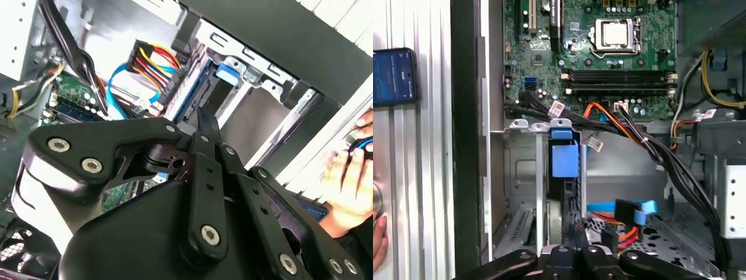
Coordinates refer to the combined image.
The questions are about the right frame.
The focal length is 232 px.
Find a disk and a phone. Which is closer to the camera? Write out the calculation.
Disk: pixel (564, 157), depth ≈ 19.1 cm
Phone: pixel (393, 75), depth ≈ 32.9 cm
Compare the depths: 19.1 < 32.9
Closer to the camera: disk
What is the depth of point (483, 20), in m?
0.18
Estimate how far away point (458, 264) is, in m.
0.17
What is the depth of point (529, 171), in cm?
34.5
